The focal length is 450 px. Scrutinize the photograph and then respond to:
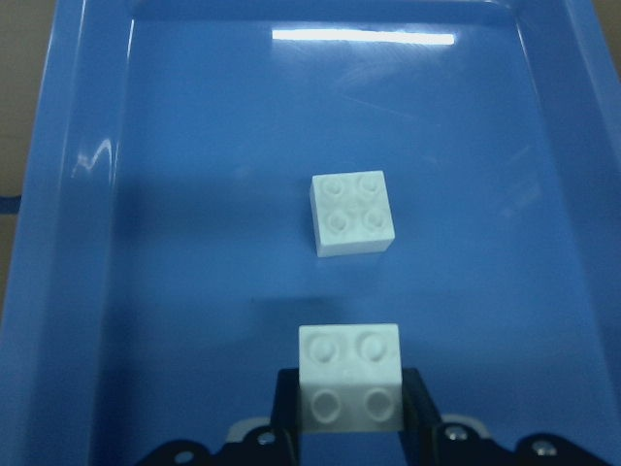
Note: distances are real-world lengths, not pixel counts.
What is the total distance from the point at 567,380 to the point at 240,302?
0.477ft

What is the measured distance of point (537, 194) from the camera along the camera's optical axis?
22.4 centimetres

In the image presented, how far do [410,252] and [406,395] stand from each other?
8.2 cm

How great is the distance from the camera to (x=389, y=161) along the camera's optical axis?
0.734 feet

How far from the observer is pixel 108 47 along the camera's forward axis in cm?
21.9

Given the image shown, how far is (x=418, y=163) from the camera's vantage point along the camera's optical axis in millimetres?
225

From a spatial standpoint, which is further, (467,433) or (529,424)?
(529,424)

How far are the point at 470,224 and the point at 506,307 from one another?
1.62 inches

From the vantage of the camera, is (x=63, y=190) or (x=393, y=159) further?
(x=393, y=159)

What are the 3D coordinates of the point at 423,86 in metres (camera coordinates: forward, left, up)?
(0.240, -0.059, 0.079)

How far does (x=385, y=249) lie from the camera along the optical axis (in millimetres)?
202

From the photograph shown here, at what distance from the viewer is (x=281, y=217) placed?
20.9 centimetres

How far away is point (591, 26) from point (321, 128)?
0.145 m

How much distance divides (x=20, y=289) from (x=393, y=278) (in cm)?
14.8

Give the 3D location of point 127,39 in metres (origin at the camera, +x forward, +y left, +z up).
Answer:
(0.234, 0.097, 0.102)

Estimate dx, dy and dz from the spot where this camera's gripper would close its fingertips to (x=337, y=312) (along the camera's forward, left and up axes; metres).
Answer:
(0.036, 0.002, 0.024)

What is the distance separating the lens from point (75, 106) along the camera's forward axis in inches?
7.52

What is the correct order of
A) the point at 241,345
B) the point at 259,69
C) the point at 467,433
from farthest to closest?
the point at 259,69
the point at 241,345
the point at 467,433

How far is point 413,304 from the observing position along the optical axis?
200 mm

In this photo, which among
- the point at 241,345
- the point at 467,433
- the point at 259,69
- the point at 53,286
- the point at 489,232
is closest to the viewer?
the point at 467,433

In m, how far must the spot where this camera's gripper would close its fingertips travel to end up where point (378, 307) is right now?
0.049

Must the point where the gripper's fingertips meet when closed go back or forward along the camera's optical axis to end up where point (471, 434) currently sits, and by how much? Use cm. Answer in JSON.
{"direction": "back", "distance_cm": 4.9}

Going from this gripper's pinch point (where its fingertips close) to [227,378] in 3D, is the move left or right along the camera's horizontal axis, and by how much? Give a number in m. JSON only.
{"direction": "left", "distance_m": 0.047}

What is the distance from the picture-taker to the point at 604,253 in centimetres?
20.4

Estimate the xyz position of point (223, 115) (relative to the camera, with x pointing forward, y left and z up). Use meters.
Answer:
(0.225, 0.045, 0.060)

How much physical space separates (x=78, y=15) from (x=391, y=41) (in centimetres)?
15.7

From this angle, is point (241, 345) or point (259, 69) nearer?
point (241, 345)
